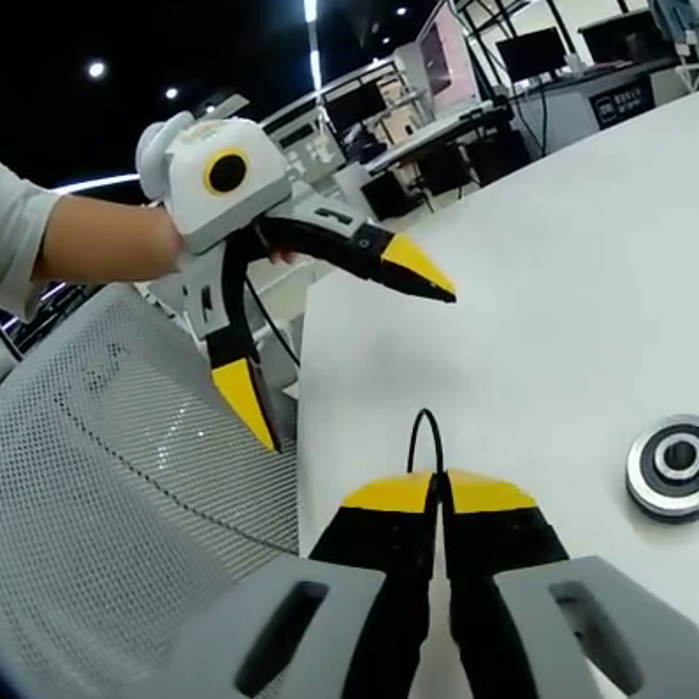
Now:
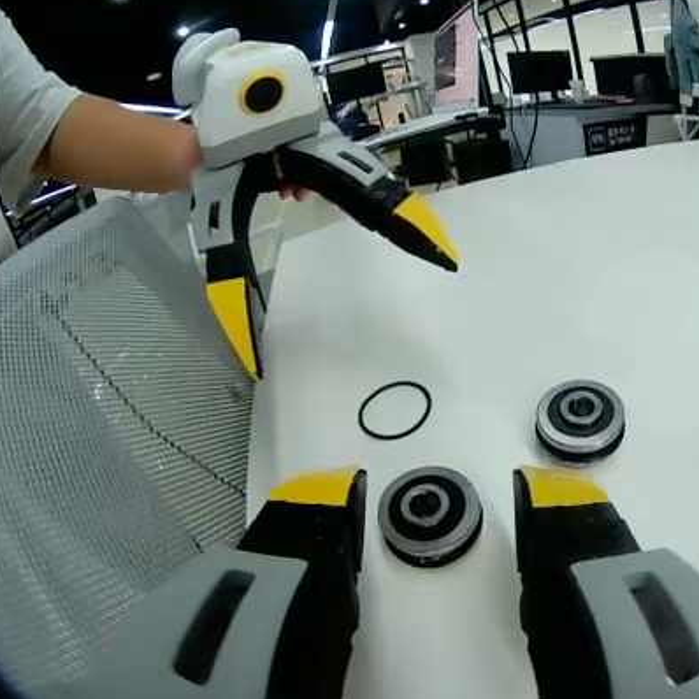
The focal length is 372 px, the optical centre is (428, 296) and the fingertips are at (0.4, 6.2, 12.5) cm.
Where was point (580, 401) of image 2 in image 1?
[677, 447]
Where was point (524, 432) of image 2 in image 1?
[608, 482]
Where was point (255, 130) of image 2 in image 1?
[228, 209]
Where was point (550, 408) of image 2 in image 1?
[642, 460]
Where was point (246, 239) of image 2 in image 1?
[242, 315]
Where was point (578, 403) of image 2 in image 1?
[675, 449]
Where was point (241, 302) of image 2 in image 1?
[247, 383]
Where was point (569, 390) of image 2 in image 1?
[663, 433]
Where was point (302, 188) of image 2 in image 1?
[290, 251]
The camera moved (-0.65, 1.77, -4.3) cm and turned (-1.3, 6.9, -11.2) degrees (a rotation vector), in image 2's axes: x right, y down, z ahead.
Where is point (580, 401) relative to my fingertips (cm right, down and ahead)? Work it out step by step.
Match in image 1: (677, 447)
Lens distortion: too large to triangulate
Estimated depth ≈ 15.7 cm
Right of the camera ≈ 7.0 cm
Down from the camera ≈ 4.9 cm
Offset = (right, down, depth) - fingertips = (7.0, 4.9, 15.7) - (0.4, 6.2, 12.5) = (6.6, -1.3, 3.2) cm
If I closed now, would that point be between the fingertips? no
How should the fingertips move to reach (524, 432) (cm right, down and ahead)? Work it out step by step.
Match in image 1: (608, 482)
Lens distortion: too large to triangulate
Estimated depth ≈ 17.2 cm
Right of the camera ≈ 4.8 cm
Down from the camera ≈ 6.8 cm
Offset = (right, down, depth) - fingertips = (4.8, 6.8, 17.2) - (0.4, 6.2, 12.5) = (4.4, 0.6, 4.7) cm
If I closed now, would that point be between the fingertips? no
